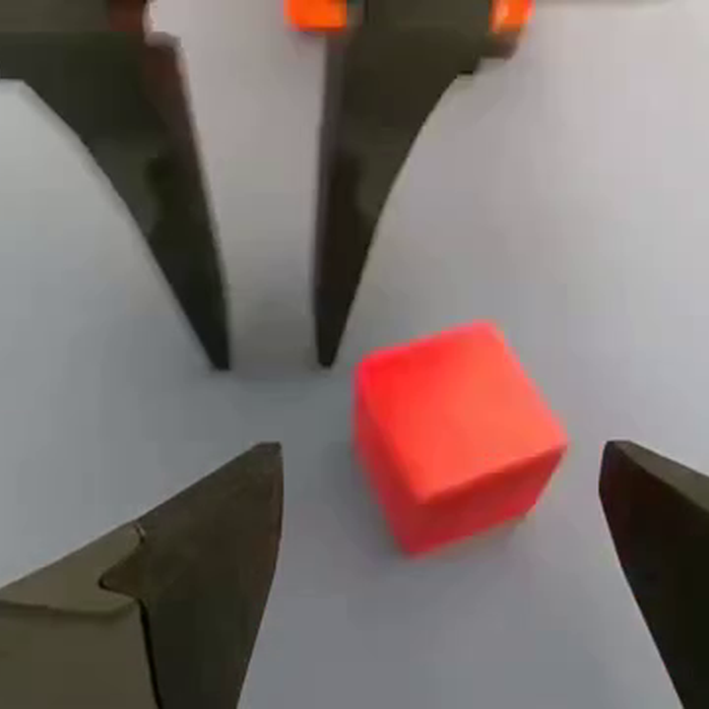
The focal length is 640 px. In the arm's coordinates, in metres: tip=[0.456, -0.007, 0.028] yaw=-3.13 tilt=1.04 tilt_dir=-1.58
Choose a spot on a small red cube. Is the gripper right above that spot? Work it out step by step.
Small red cube: at (459, 430)
Spot straight below the gripper: (440, 473)
Offset right in the image ≈ 0.004 m
Offset up in the image ≈ 0.009 m
Image right, in the arm's axes = (cos(yaw), sin(yaw)) = (cos(-3.13), sin(-3.13)) = (-1.000, -0.012)
Image up, in the arm's axes = (-sin(yaw), cos(yaw)) = (0.012, -1.000)
Move = offset right * image right + offset up * image up = 0.004 * (-1.000, -0.012) + 0.009 * (0.012, -1.000) = (-0.004, -0.009) m
New position = tip + move = (0.456, -0.007) + (-0.004, -0.009) = (0.452, -0.016) m
Length of the move = sqrt((-0.004)^2 + (-0.009)^2) = 0.010 m
Lined up (within 0.02 m)? 0.010 < 0.02, so yes
